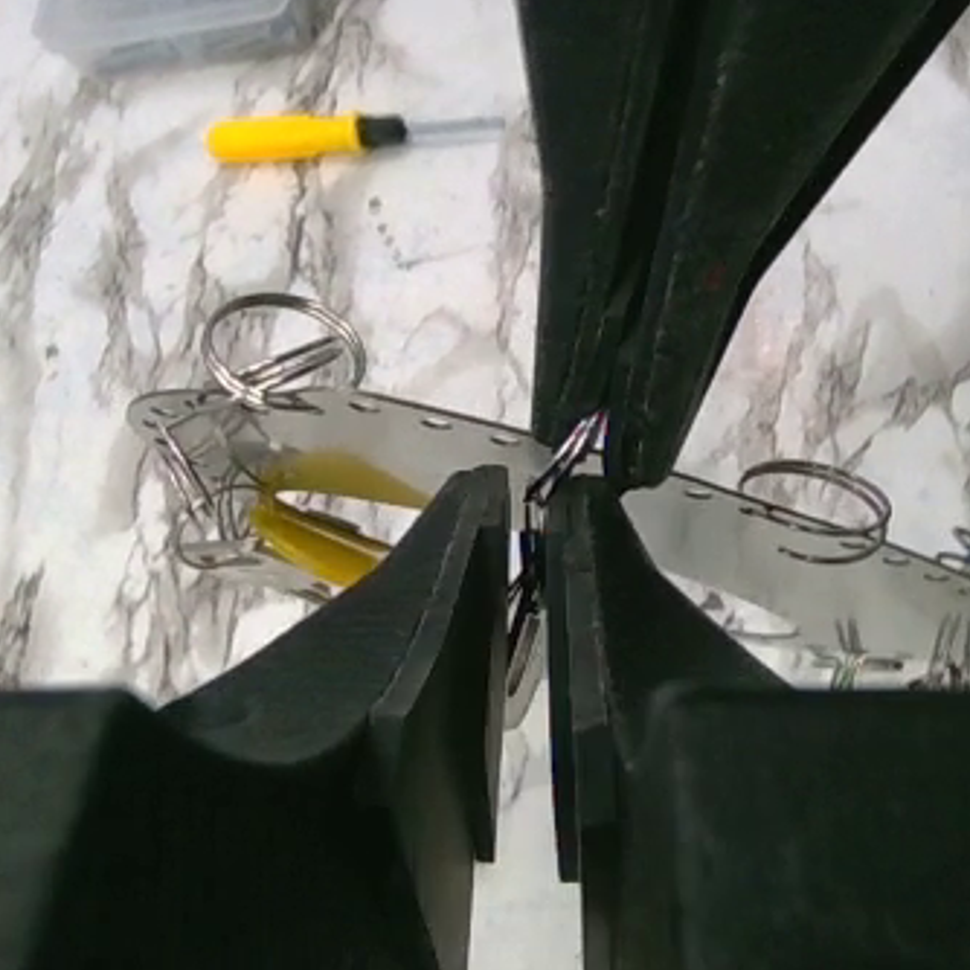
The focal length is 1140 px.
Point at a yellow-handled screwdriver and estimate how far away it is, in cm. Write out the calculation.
Position in the image: (274, 137)
Edge pixels: (207, 137), (474, 137)
Span in pixels = 474 − 207 = 267 px
Real span ≈ 12.7 cm
Distance from the camera = focal length × real span / span in pixels = 1140 × 12.7 / 267 = 54.2 cm
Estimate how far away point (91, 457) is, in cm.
49.3
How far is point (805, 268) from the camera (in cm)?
43.6
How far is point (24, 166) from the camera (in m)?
0.576
